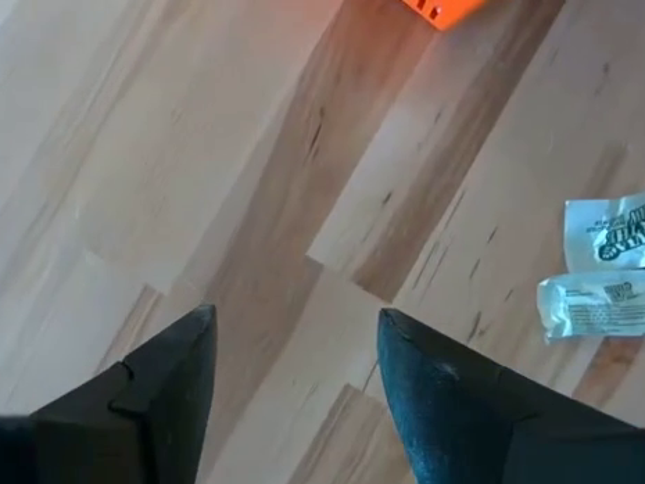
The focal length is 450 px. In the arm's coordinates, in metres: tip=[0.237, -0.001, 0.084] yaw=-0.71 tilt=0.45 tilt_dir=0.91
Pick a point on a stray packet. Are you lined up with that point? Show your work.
Stray packet: at (612, 303)
Going straight down, the gripper lands at: (290, 316)
Offset right in the picture ≈ 0.139 m
Offset up in the picture ≈ 0.005 m
Picture right, in the arm's axes = (cos(yaw), sin(yaw)) = (cos(-0.71), sin(-0.71)) = (0.758, -0.652)
Picture up, in the arm's axes = (-sin(yaw), cos(yaw)) = (0.652, 0.758)
Move = offset right × picture right + offset up × picture up = 0.139 × (0.758, -0.652) + 0.005 × (0.652, 0.758) = (0.109, -0.087) m
New position = tip + move = (0.237, -0.001) + (0.109, -0.087) = (0.346, -0.088) m
Length of the move = √(0.109² + (-0.087)²) = 0.139 m
Lined up (within 0.02 m)? 0.139 ≥ 0.02, so no
